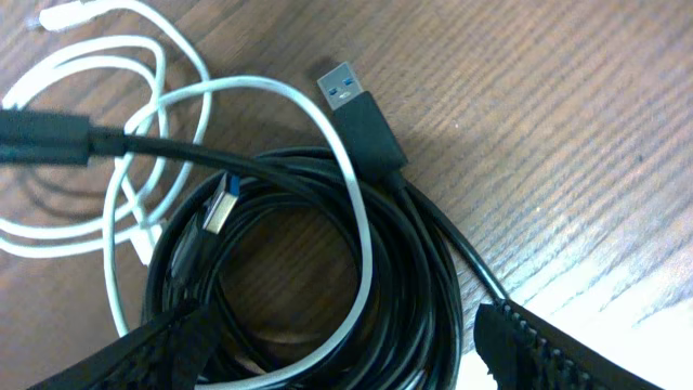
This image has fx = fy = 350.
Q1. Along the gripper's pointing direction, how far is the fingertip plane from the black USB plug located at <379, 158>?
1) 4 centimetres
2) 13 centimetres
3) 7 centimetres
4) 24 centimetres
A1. 1

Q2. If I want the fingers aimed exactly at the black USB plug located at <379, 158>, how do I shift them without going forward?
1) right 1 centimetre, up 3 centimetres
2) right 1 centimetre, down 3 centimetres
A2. 1

